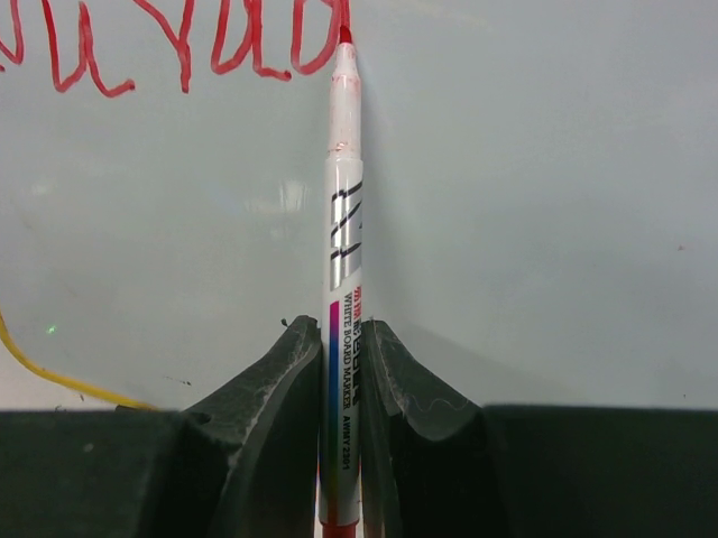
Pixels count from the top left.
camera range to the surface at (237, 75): 0.139 m
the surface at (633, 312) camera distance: 0.140 m
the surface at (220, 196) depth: 0.162 m
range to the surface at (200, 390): 0.217 m
